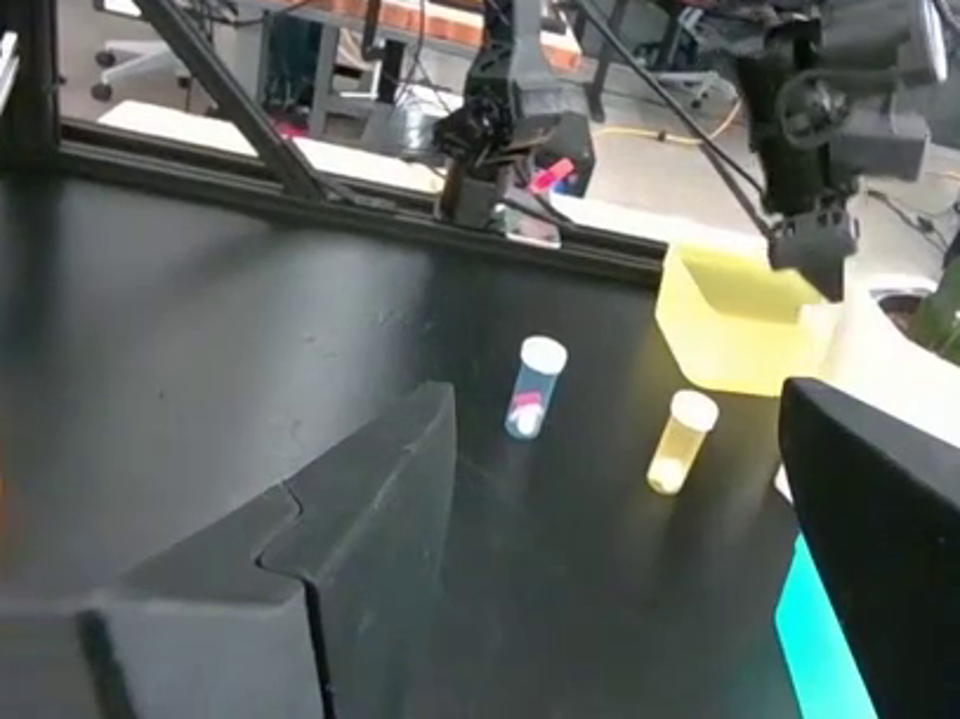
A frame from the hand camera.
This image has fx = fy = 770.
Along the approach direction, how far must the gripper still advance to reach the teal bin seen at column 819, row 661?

Looks like 168 mm.

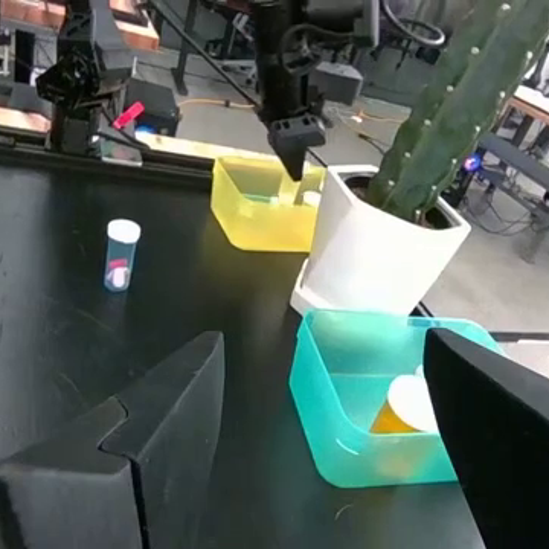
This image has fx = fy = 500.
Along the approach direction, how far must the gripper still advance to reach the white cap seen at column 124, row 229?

Looks like 312 mm.

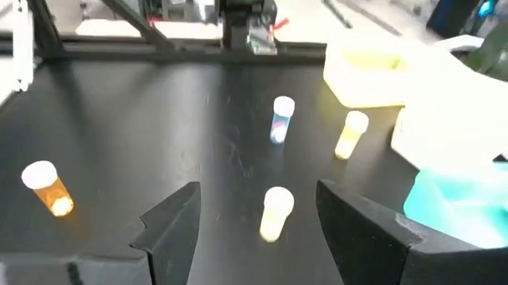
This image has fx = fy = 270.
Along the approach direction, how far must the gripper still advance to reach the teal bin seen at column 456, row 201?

Looks like 191 mm.

